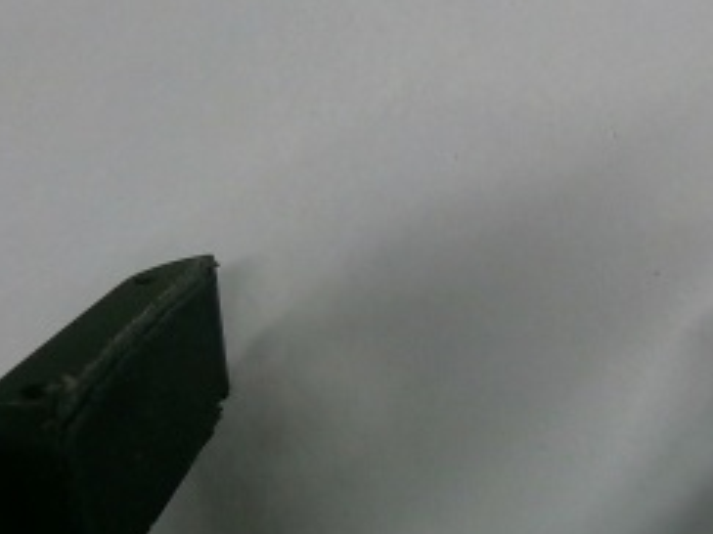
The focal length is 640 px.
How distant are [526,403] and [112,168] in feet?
0.303

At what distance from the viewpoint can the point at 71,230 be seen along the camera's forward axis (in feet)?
0.426

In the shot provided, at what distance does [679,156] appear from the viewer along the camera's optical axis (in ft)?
0.388

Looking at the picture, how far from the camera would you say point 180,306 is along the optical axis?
83 millimetres

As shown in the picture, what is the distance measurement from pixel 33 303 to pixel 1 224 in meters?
0.019

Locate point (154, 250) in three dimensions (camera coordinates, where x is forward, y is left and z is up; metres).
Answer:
(0.126, 0.037, 0.003)

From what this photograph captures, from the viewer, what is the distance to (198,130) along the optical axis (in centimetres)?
13.6

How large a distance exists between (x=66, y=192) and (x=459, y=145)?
0.256ft

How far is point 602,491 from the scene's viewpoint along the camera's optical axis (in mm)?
97

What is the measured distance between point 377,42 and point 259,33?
0.027 meters

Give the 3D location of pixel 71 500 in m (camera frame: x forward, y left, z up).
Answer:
(0.064, 0.026, -0.021)

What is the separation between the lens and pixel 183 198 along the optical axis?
12.9 centimetres

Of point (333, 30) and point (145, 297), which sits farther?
point (333, 30)

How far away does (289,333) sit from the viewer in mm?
115

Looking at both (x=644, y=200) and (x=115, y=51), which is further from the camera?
(x=115, y=51)

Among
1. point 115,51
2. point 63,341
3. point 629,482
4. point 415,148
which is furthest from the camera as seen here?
point 115,51

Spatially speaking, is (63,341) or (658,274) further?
(658,274)

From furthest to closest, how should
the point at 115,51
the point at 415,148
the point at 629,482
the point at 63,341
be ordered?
the point at 115,51, the point at 415,148, the point at 629,482, the point at 63,341

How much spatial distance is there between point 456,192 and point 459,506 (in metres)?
0.057

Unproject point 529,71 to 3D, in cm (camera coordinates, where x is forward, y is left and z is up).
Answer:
(13.1, -3.7, 4.2)

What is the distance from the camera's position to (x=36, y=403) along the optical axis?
62 mm

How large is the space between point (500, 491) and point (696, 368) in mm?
40

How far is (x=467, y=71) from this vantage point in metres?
0.133
